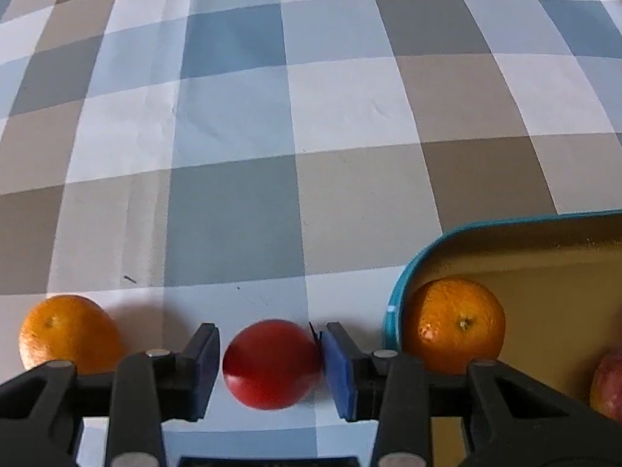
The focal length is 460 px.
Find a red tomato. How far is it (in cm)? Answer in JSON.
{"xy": [272, 362], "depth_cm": 13.8}
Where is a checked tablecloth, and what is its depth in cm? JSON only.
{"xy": [234, 97], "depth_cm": 25.0}
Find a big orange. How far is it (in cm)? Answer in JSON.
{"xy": [69, 332], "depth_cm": 16.2}
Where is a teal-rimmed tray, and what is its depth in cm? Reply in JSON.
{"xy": [400, 286], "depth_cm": 15.4}
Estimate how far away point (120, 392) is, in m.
0.075
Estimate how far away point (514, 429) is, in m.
0.059
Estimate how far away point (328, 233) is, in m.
0.206
